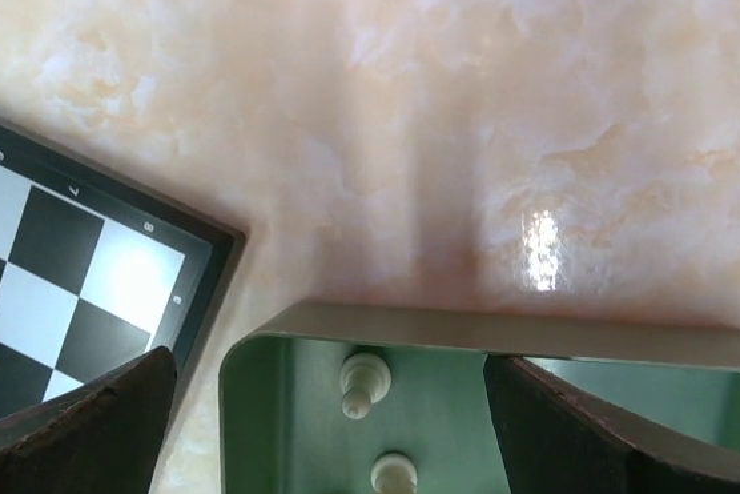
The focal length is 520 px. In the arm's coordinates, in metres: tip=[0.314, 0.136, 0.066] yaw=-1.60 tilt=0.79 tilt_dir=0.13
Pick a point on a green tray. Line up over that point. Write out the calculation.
Green tray: at (294, 454)
Going straight down, the gripper lands at: (334, 354)
Offset right in the image ≈ -0.024 m
Offset up in the image ≈ -0.052 m
Image right, in the arm's axes = (cos(yaw), sin(yaw)) = (cos(-1.60), sin(-1.60)) = (-0.029, -1.000)
Image up, in the arm's axes = (-sin(yaw), cos(yaw)) = (1.000, -0.029)
Move = offset right * image right + offset up * image up = -0.024 * (-0.029, -1.000) + (-0.052) * (1.000, -0.029) = (-0.051, 0.026) m
Target = tip + move = (0.314, 0.136) + (-0.051, 0.026) = (0.263, 0.162) m
Length of the move = sqrt((-0.051)^2 + 0.026^2) = 0.057 m
Lined up before moving (within 0.02 m)? 0.057 >= 0.02, so no
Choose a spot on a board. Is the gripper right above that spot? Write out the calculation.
Board: at (87, 272)
Going straight down, the gripper lands at: (334, 354)
Offset right in the image ≈ -0.098 m
Offset up in the image ≈ 0.021 m
Image right, in the arm's axes = (cos(yaw), sin(yaw)) = (cos(-1.60), sin(-1.60)) = (-0.029, -1.000)
Image up, in the arm's axes = (-sin(yaw), cos(yaw)) = (1.000, -0.029)
Move = offset right * image right + offset up * image up = -0.098 * (-0.029, -1.000) + 0.021 * (1.000, -0.029) = (0.024, 0.097) m
Target = tip + move = (0.314, 0.136) + (0.024, 0.097) = (0.338, 0.233) m
Length of the move = sqrt(0.024^2 + 0.097^2) = 0.100 m
Lined up (within 0.02 m)? 0.100 >= 0.02, so no
